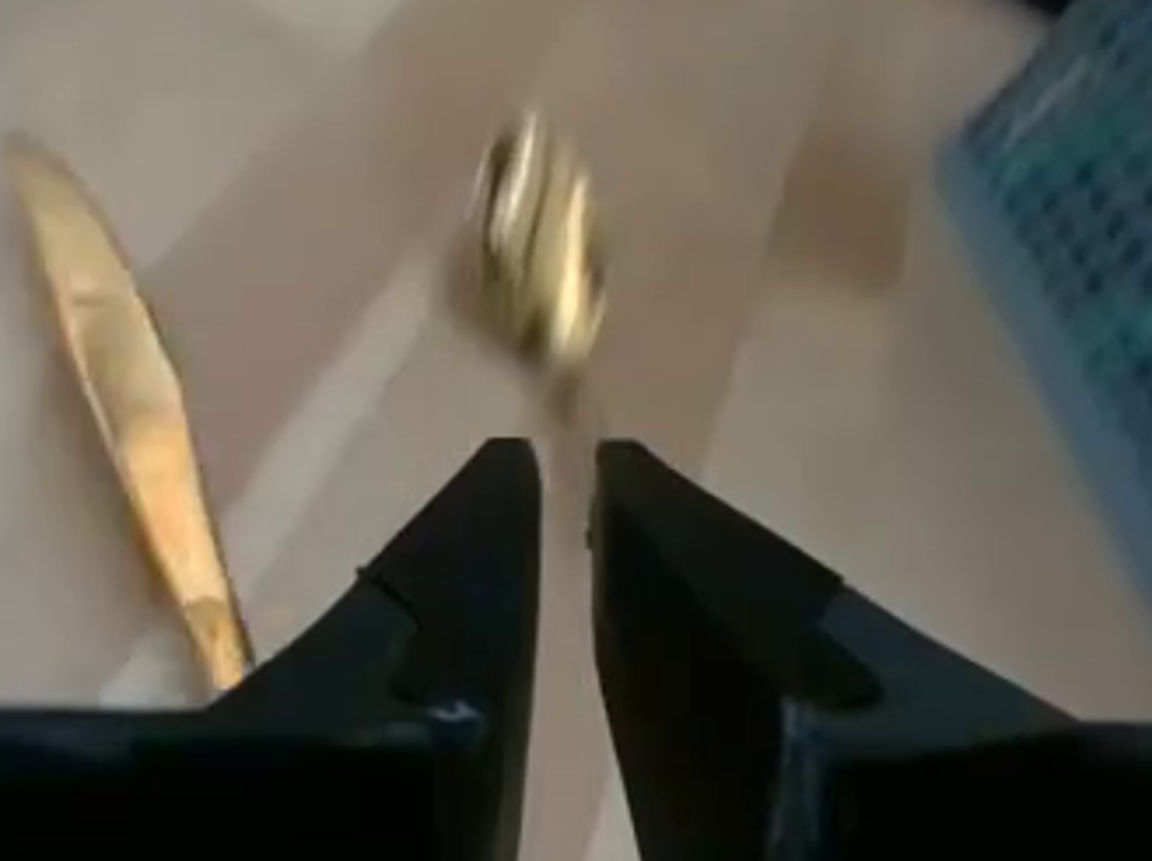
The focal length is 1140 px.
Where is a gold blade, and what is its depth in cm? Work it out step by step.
Pixel: (117, 355)
Edges: (99, 423), (180, 390)
Apparent size = √((180 − 99)² + (423 − 390)²) = 87 px
Actual size ≈ 1.8 cm
Distance = focal length × actual size / apparent size = 1140 × 1.8 / 87 = 23.6 cm
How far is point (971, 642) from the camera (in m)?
0.289
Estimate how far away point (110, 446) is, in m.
0.230
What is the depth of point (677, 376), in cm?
30.9
